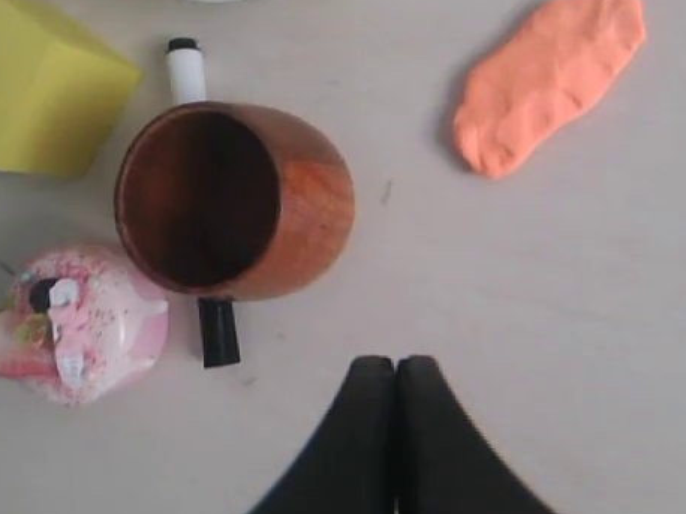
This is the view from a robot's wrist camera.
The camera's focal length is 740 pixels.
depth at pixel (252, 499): 13.5 inches.
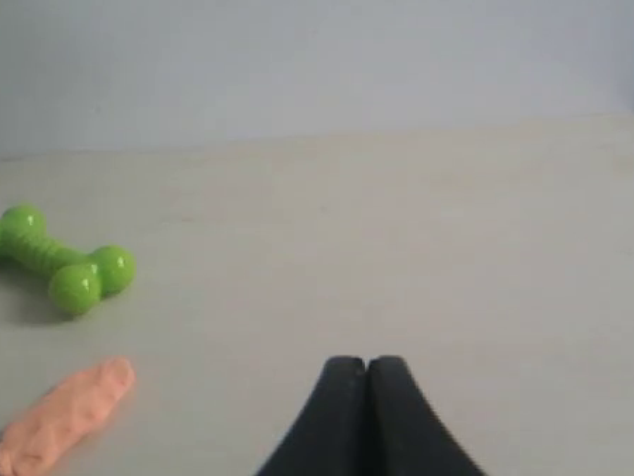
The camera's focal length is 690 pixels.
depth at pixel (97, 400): 15.5 inches.
